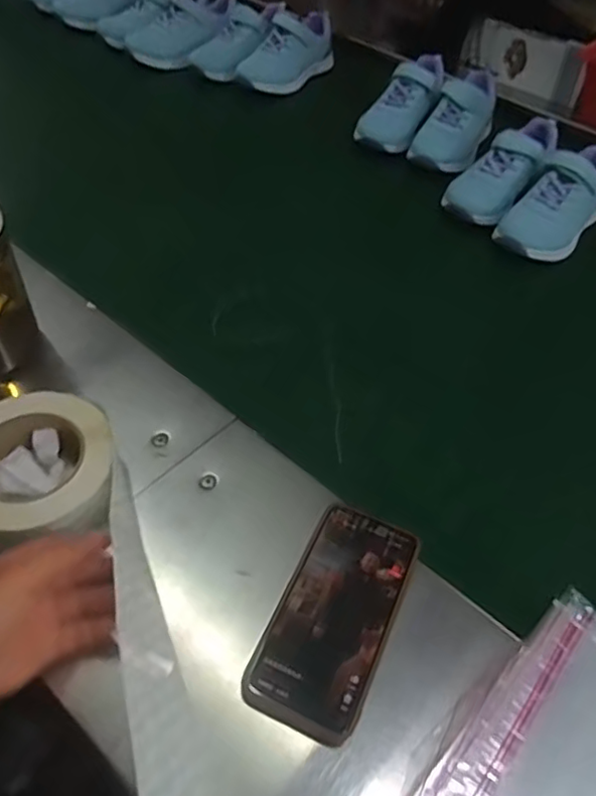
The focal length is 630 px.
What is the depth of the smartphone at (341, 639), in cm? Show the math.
Opposite edges: (387, 524), (285, 725)
Real size parallel to the image plane ≈ 15.8 cm
Size in the image = √((387 - 285)² + (725 - 524)²) = 225 px
Distance from the camera = focal length × real size / size in the image = 630 × 15.8 / 225 = 44.2 cm
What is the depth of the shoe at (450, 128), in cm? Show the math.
Opposite edges: (485, 71), (432, 169)
Real size parallel to the image plane ≈ 16.4 cm
Size in the image = √((485 - 432)² + (169 - 71)²) = 111 px
Distance from the camera = focal length × real size / size in the image = 630 × 16.4 / 111 = 93.1 cm
